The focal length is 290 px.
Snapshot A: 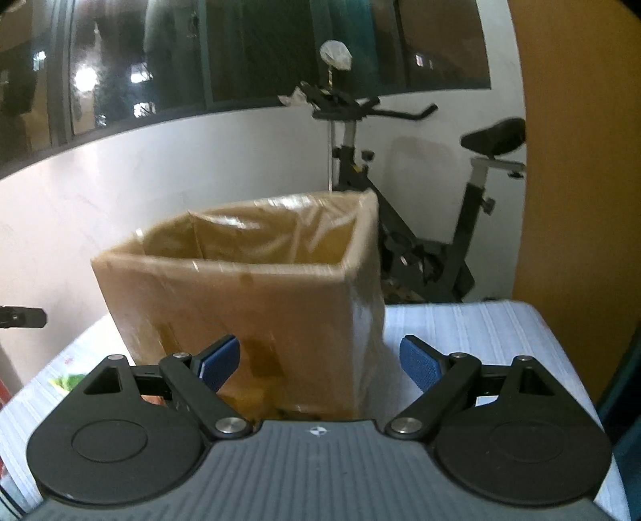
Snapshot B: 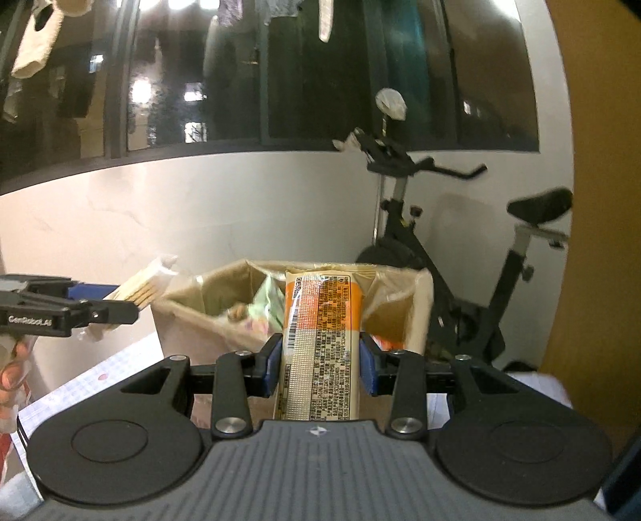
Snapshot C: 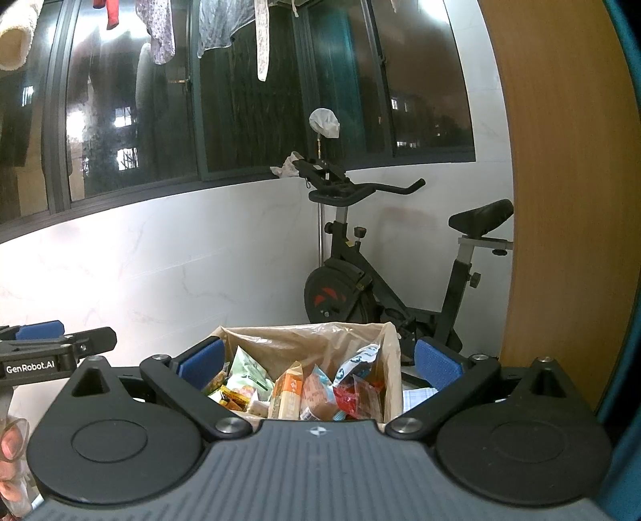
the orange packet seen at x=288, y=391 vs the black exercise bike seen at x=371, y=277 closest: The orange packet.
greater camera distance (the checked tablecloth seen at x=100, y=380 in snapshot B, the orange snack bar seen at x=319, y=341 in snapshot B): The checked tablecloth.
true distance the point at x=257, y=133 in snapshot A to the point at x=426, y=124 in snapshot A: 76.0 centimeters.
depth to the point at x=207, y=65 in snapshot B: 112.9 centimeters.
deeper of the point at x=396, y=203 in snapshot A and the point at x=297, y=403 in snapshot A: The point at x=396, y=203 in snapshot A.
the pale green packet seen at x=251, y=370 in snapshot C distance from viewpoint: 43.4 centimeters.
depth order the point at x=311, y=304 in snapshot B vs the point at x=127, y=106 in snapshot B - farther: The point at x=127, y=106 in snapshot B.
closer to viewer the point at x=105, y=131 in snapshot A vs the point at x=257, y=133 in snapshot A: The point at x=105, y=131 in snapshot A.
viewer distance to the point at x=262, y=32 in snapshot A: 123.1 centimeters.
